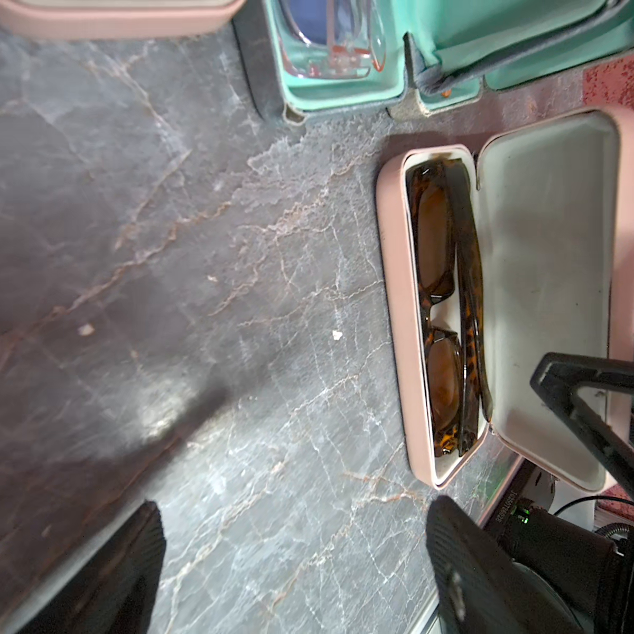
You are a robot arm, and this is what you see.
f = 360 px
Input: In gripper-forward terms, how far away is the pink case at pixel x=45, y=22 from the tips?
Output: The pink case at pixel x=45, y=22 lies ahead of the gripper tips, along the gripper axis, by 0.031 m.
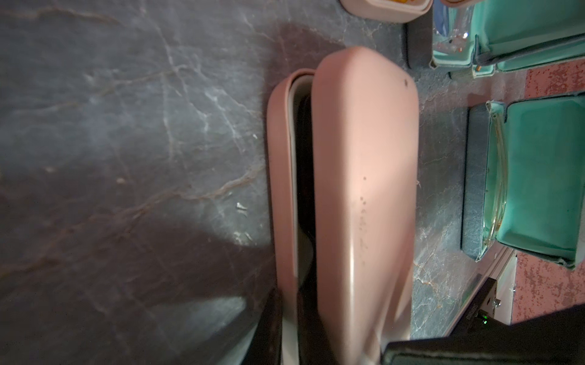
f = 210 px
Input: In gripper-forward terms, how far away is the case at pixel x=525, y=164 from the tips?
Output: The case at pixel x=525, y=164 lies ahead of the gripper tips, along the gripper axis, by 0.154 m.
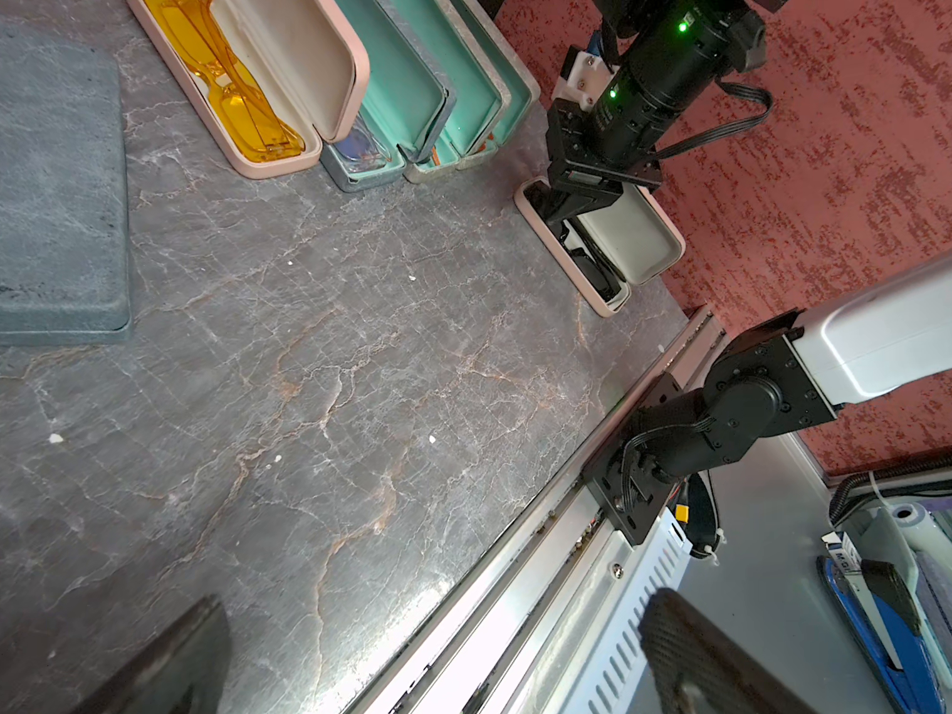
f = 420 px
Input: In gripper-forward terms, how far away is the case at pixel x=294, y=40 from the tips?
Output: The case at pixel x=294, y=40 lies ahead of the gripper tips, along the gripper axis, by 0.317 m.
